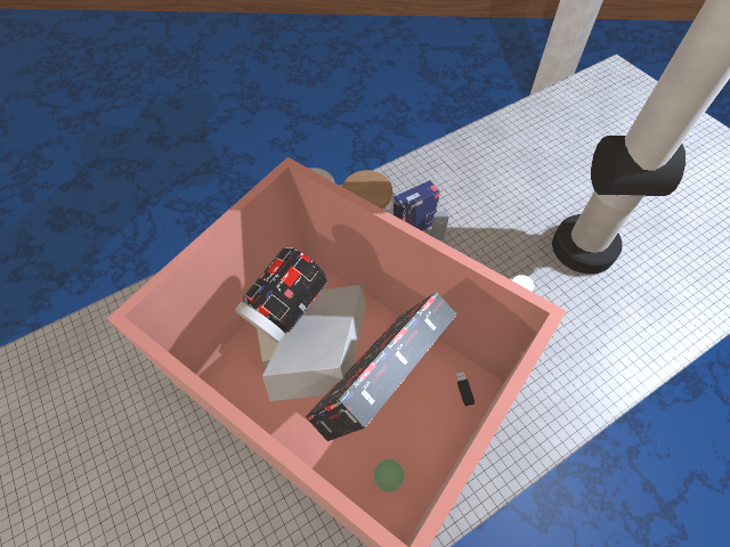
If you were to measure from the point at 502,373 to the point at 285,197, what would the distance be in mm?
395

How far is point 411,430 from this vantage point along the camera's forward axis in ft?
2.211

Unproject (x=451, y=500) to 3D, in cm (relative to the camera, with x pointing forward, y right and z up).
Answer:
(42.8, 7.6, -20.0)

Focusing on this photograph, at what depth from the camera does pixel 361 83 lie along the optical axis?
2525mm

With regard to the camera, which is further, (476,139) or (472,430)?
(476,139)

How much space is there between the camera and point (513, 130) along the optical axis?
991mm

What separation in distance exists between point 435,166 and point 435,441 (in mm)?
518

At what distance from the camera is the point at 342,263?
0.760 metres

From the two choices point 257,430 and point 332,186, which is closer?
point 257,430

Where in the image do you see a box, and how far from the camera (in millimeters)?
(418,205), 790 millimeters

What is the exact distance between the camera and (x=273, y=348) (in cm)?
71.5

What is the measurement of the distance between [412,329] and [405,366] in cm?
4.2

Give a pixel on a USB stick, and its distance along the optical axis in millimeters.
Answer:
(464, 389), 695 millimeters

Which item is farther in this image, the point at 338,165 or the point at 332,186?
the point at 338,165

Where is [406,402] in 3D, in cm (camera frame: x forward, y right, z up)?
(69.4, 5.9, -18.5)

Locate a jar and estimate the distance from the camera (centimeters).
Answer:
(282,293), 58.3 centimeters

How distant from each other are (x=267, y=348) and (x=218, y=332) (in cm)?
7.5

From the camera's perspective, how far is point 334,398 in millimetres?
460

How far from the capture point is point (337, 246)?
2.393 feet

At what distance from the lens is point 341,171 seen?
86.55 inches
